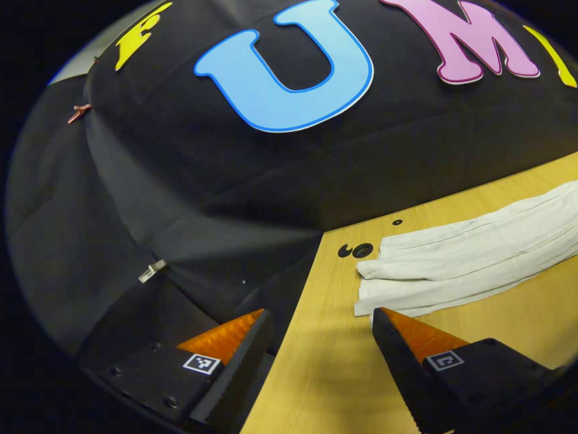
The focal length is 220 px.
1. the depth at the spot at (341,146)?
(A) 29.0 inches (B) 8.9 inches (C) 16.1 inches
(C) 16.1 inches
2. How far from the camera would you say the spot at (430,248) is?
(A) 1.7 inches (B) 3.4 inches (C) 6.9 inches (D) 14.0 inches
(D) 14.0 inches
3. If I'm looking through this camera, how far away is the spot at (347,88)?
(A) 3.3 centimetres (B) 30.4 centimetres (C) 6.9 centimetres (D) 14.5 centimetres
(B) 30.4 centimetres
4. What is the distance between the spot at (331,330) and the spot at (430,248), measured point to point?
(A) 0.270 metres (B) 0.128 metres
(A) 0.270 metres
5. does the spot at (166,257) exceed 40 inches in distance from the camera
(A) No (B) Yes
(A) No
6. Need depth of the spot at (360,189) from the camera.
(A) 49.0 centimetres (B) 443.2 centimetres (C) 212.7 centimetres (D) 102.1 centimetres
(A) 49.0 centimetres
